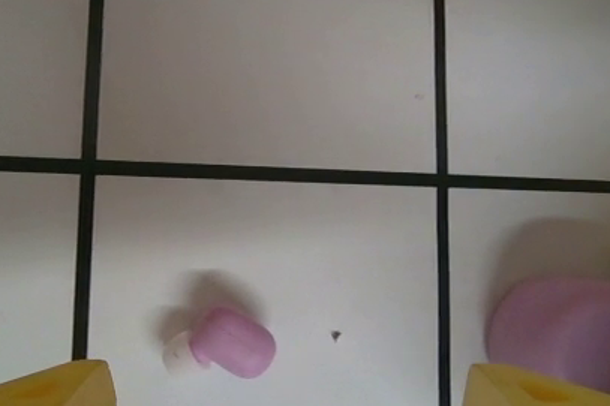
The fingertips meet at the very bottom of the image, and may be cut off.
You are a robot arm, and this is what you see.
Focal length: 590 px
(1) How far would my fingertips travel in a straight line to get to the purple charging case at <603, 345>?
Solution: 9.7 cm
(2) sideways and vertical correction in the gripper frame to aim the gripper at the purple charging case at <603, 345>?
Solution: right 7.9 cm / down 3.2 cm
